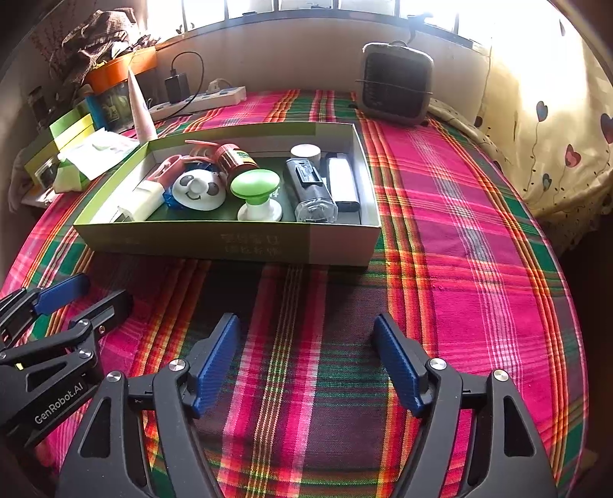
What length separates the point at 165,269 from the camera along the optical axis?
14.4 cm

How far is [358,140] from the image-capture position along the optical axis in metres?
0.18

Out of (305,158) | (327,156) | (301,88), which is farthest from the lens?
(301,88)

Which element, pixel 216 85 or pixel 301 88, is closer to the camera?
pixel 216 85

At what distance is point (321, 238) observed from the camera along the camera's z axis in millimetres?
125

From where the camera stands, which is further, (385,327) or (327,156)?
(327,156)

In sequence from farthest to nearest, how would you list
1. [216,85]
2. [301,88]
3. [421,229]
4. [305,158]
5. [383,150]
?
1. [301,88]
2. [216,85]
3. [383,150]
4. [305,158]
5. [421,229]

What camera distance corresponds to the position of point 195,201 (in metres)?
0.16

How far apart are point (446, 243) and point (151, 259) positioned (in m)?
0.22

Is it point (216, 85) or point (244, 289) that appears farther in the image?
point (216, 85)

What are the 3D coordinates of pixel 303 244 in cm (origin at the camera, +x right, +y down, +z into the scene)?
(-0.1, -0.7, 13.0)

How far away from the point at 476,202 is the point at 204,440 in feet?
0.96

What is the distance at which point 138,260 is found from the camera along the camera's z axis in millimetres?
148

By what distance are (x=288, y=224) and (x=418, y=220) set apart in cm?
11.2

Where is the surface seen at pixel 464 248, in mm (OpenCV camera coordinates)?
(124, -6, 152)

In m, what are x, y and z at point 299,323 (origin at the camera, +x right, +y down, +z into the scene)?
(-0.003, 0.036, 0.123)

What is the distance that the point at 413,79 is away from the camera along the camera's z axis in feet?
0.80

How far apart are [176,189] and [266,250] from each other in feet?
0.31

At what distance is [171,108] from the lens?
0.37m

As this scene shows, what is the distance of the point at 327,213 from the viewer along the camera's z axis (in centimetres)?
15.4

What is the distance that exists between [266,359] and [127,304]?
99 mm

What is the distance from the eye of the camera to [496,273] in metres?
0.14

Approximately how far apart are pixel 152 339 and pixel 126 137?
1.250ft
